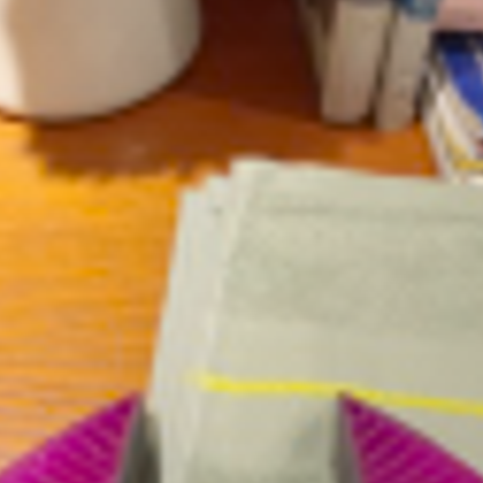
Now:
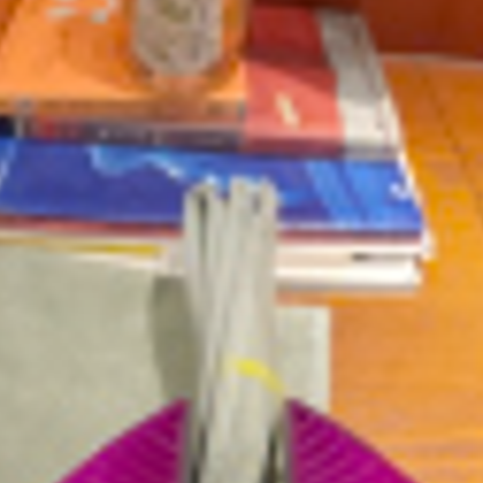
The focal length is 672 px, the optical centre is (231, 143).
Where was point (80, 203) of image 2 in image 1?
out of view
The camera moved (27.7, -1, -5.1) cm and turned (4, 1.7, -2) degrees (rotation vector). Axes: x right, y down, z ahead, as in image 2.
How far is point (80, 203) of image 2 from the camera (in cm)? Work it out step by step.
In image 1: out of view, so can't triangulate
Depth by eye ≈ 33.3 cm
